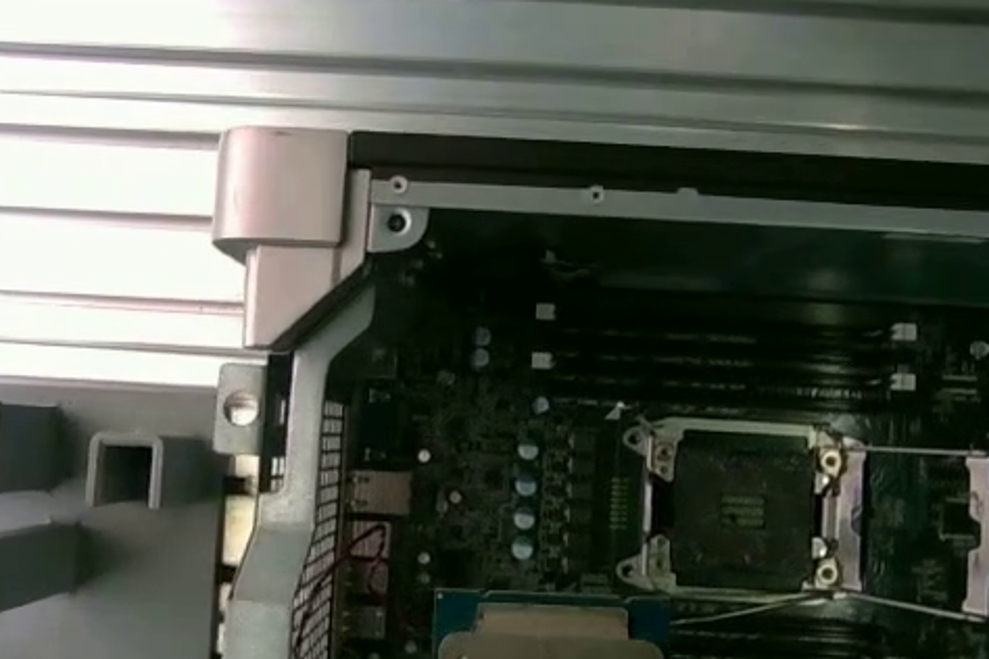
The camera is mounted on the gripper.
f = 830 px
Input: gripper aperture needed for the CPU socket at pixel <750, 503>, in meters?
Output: 0.087
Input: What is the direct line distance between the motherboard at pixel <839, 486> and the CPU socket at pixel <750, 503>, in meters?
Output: 0.037
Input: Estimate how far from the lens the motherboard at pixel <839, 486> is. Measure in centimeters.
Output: 34.2
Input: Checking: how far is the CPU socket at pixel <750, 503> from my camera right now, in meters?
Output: 0.347
